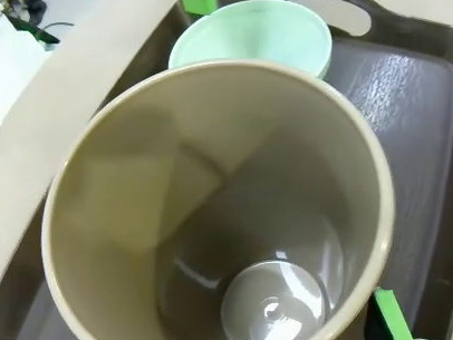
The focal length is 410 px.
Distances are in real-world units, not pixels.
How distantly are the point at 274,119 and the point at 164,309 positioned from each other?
87 mm

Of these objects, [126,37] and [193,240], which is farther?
[126,37]

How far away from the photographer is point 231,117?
0.14 metres

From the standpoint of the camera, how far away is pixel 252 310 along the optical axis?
19.6 cm

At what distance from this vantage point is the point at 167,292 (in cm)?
16.4

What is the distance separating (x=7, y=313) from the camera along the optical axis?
258 millimetres

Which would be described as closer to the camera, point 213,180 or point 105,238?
point 105,238

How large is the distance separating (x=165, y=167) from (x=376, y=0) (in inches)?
12.45

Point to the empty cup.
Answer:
(170, 242)

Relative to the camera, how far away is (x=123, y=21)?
1.417 ft

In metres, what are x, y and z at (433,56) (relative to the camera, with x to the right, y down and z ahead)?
(0.174, -0.098, 0.303)

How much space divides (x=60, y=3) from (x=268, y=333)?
257.2 centimetres

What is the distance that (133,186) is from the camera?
143mm

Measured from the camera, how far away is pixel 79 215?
0.399 feet

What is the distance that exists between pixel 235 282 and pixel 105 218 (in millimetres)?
94

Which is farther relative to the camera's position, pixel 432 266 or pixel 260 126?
pixel 432 266

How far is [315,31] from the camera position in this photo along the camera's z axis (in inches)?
10.94

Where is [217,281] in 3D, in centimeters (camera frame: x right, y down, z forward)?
(-0.5, 5.5, 19.6)
